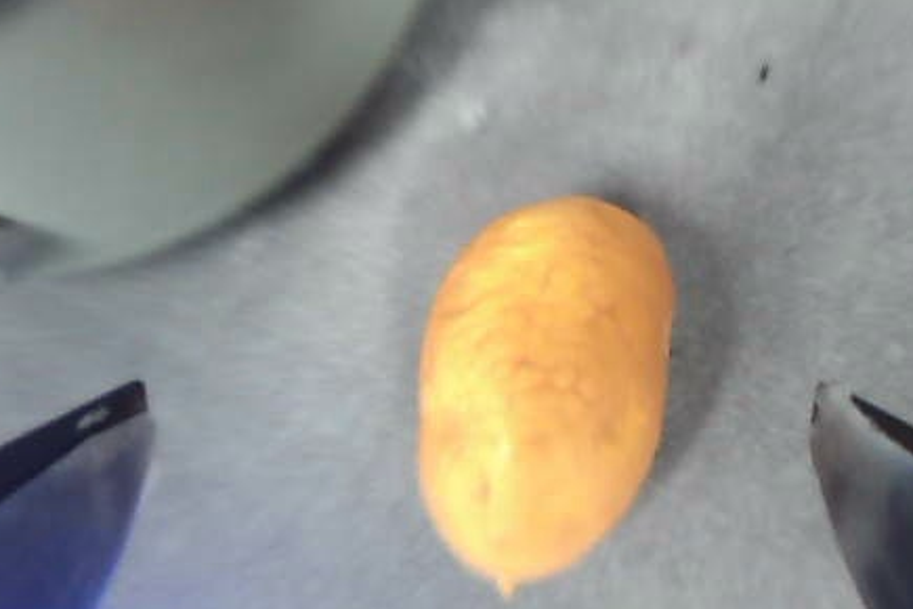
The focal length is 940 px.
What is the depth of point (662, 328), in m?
0.222
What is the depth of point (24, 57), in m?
0.183
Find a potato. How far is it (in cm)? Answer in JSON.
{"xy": [544, 381], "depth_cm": 19.7}
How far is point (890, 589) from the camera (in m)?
0.081
